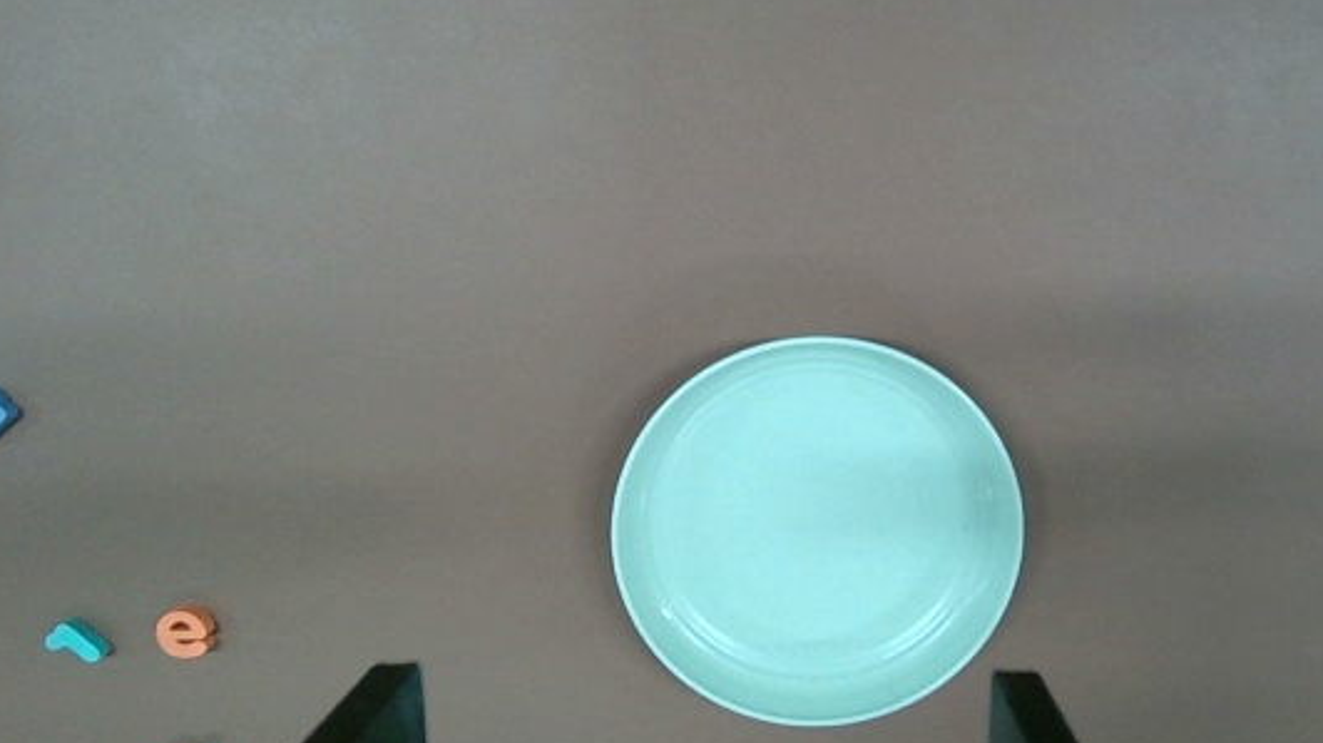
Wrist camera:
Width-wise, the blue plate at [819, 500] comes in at 197 millimeters.
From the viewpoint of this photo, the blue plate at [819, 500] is 481 millimeters away.
